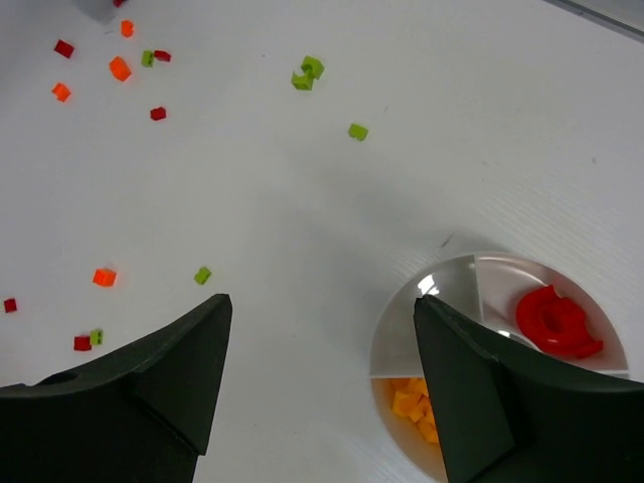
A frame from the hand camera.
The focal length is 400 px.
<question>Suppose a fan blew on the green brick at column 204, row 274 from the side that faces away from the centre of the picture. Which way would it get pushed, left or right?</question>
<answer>right</answer>
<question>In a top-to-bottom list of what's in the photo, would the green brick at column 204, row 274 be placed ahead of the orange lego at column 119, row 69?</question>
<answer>no</answer>
